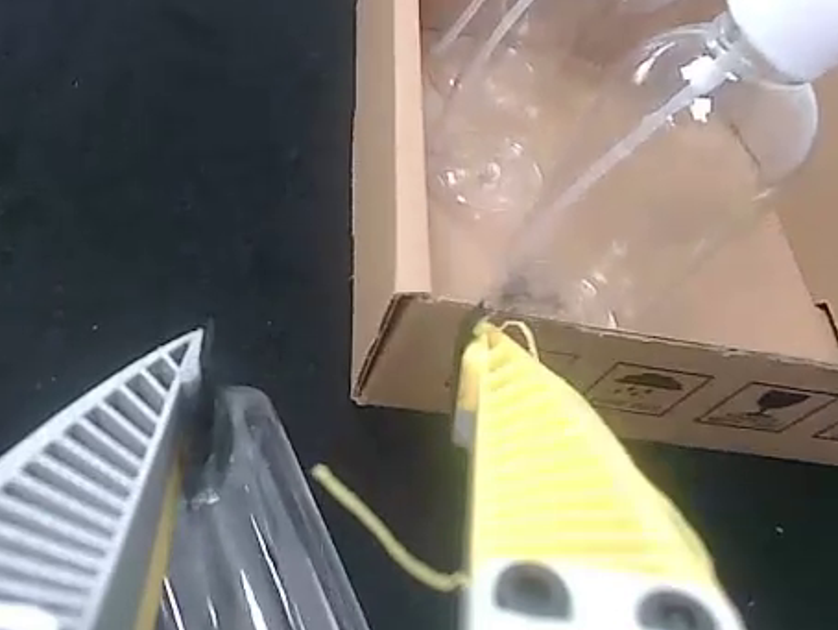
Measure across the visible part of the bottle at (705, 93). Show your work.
Real span: about 3.8 cm
Edge pixels: (647, 44), (796, 171)
Span in pixels = sqrt((796 - 647)^2 + (171 - 44)^2) = 196 px
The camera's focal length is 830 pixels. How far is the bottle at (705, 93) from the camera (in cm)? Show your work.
Depth = focal length * real span / span in pixels = 830 * 3.8 / 196 = 16.1 cm
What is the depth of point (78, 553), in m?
0.08
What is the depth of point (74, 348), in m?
0.22
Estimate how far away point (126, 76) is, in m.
0.28
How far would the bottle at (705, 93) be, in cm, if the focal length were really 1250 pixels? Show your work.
Depth = focal length * real span / span in pixels = 1250 * 3.8 / 196 = 24.2 cm
